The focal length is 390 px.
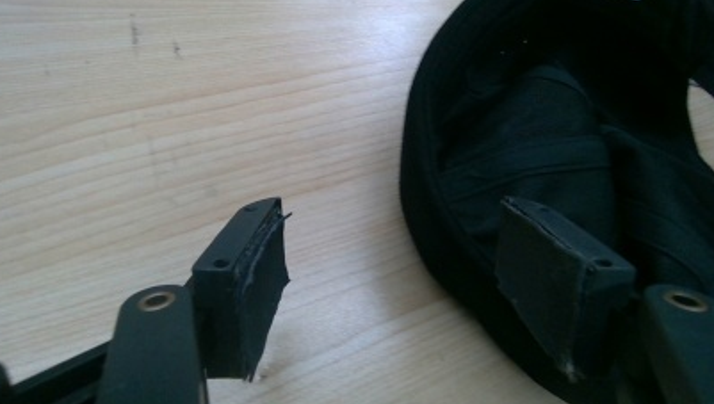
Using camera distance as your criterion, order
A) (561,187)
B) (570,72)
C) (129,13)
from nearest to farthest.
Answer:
(561,187) → (570,72) → (129,13)

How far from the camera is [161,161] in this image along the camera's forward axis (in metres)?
0.174

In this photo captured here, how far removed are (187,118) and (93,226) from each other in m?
0.067

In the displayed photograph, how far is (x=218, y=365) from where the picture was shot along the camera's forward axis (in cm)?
7.2

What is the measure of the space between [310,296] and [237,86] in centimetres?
12.3

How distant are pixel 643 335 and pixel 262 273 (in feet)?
0.228

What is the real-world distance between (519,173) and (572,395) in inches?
3.38

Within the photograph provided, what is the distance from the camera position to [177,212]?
161 mm

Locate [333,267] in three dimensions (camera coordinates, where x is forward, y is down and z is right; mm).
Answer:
(157, 27, -10)

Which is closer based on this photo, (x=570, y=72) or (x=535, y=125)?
(x=535, y=125)

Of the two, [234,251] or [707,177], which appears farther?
[707,177]

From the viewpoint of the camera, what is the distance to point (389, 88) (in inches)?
8.75

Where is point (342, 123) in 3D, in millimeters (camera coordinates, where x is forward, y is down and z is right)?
(202, -41, -8)

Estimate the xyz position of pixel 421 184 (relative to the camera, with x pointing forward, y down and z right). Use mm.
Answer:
(127, -6, 21)

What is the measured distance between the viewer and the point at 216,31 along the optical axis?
22.9cm

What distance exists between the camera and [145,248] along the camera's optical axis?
151mm

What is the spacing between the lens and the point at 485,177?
16.8 centimetres

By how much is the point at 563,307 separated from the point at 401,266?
91 millimetres

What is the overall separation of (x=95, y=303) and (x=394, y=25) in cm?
22.8

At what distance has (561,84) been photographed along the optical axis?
18.2 centimetres

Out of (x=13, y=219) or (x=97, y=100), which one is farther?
(x=97, y=100)

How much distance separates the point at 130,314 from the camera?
0.205 ft

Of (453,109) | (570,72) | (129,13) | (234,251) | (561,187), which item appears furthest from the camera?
(129,13)
